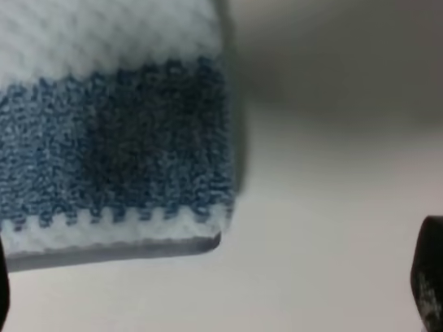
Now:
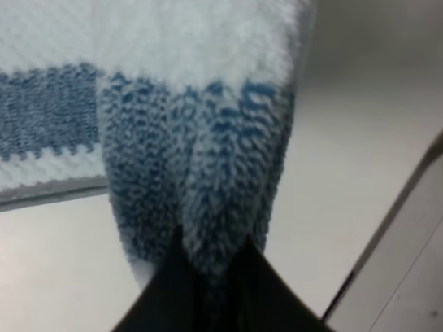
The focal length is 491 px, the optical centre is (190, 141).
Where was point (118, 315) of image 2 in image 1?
on the gripper
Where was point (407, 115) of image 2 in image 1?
out of view
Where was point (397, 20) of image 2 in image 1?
out of view
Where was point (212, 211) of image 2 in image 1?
moved
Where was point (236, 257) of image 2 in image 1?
on the gripper
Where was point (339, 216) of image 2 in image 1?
out of view
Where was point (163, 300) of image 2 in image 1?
on the gripper
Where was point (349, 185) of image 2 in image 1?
out of view
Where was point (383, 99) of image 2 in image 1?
out of view
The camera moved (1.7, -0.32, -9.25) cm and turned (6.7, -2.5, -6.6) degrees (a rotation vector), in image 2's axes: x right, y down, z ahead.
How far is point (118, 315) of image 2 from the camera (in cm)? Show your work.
Same point in image 1: it moves with the camera, so can't triangulate
Depth by eye ≈ 8.3 cm
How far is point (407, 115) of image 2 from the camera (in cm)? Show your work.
Same point in image 1: out of view, so can't triangulate
Depth by eye ≈ 25.3 cm
